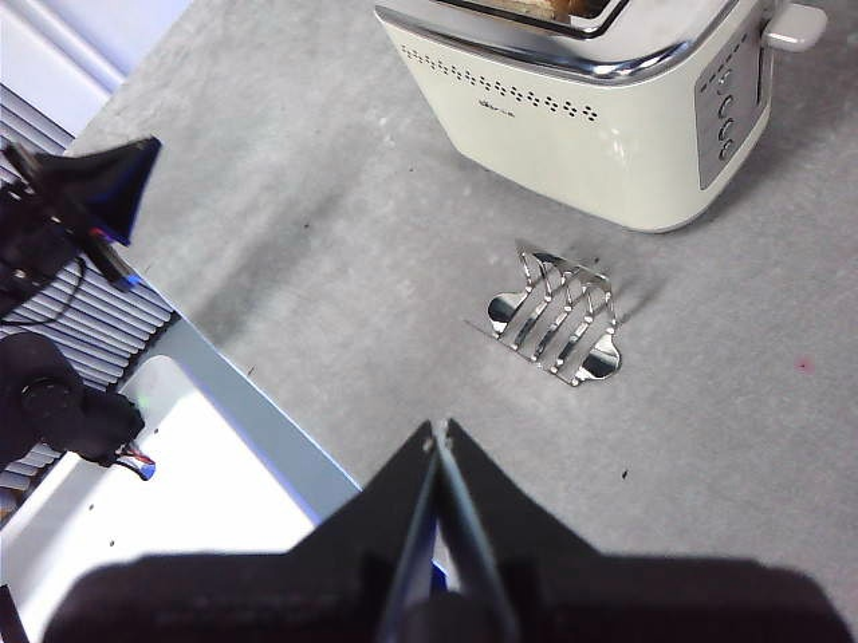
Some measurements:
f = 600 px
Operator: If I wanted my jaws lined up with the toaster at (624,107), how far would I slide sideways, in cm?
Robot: right: 10.0 centimeters
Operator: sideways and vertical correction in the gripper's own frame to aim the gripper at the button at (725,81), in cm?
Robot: right: 16.2 centimeters, then up: 7.4 centimeters
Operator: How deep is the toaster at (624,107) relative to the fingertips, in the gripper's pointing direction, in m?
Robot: 0.247 meters
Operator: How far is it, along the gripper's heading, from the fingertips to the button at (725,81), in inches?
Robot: 10.5 inches
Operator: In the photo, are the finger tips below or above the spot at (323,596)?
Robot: above
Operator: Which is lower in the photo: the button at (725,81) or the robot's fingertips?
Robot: the robot's fingertips
